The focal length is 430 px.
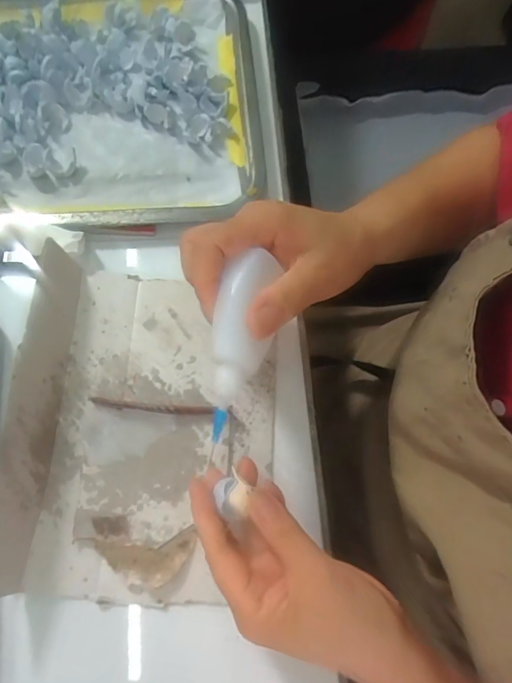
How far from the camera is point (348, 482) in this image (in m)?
0.386

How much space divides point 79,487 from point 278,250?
20.0 centimetres

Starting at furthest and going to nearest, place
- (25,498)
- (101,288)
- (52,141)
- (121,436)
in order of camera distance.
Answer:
1. (52,141)
2. (101,288)
3. (121,436)
4. (25,498)

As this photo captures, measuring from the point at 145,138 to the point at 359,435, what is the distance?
323mm

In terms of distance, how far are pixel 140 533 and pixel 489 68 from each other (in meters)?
0.839

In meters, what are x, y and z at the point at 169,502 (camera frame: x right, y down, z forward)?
(-0.059, 0.110, 0.280)

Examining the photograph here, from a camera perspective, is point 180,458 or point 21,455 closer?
point 21,455

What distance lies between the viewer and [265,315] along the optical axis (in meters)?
0.227

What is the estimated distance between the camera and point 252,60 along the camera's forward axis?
43.3 cm

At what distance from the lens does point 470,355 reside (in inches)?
8.55

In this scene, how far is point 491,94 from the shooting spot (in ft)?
2.597

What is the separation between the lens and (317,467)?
1.034 ft

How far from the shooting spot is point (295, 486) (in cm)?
29.8

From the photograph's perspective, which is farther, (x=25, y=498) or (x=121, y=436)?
(x=121, y=436)

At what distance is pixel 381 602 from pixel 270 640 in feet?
0.197

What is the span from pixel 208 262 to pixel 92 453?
0.157m

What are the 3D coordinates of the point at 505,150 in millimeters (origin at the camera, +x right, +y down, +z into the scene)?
(173, -131, 352)

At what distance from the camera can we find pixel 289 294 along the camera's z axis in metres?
0.235

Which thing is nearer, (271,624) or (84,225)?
(271,624)

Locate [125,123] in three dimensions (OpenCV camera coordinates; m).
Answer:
(-0.118, -0.190, 0.396)

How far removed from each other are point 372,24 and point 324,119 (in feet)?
1.740

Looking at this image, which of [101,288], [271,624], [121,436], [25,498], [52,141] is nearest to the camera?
[271,624]

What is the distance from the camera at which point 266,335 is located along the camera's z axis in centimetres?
22.8
